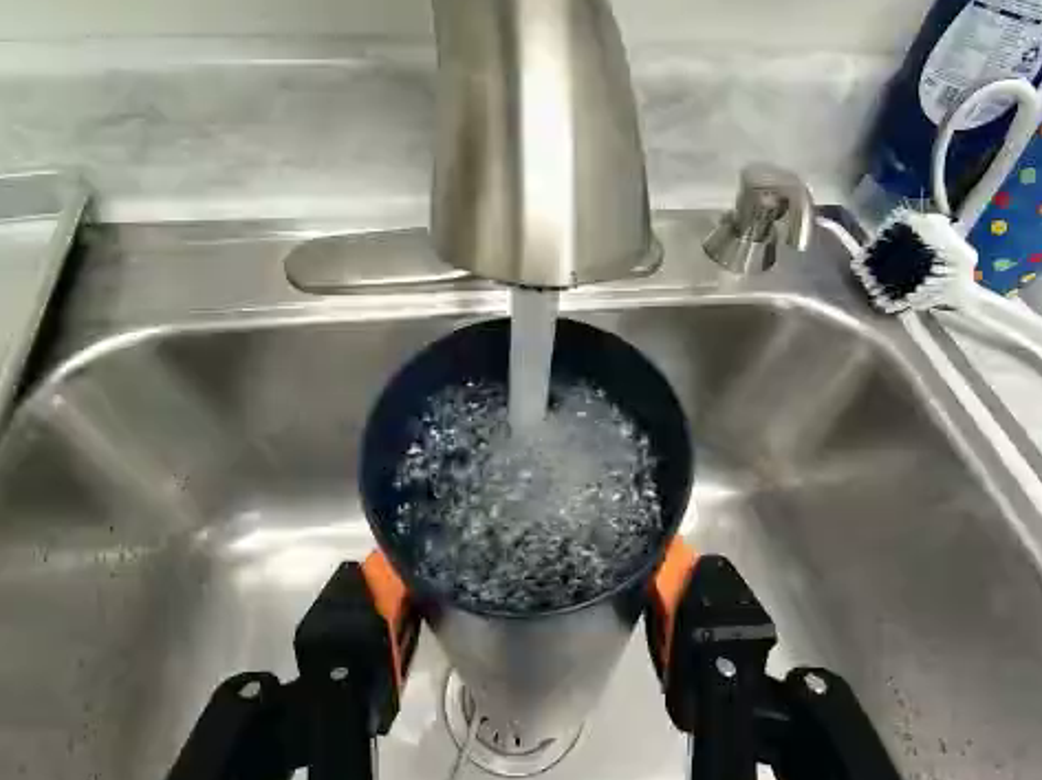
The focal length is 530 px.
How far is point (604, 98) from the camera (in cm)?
11.0
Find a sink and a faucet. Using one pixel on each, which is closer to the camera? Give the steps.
Sink: pixel (133, 622), depth ≈ 35.0 cm
Faucet: pixel (538, 113), depth ≈ 10.8 cm
Comparison: 10.8 < 35.0
Closer to the camera: faucet
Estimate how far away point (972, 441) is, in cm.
31.5
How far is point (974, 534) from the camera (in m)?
0.305
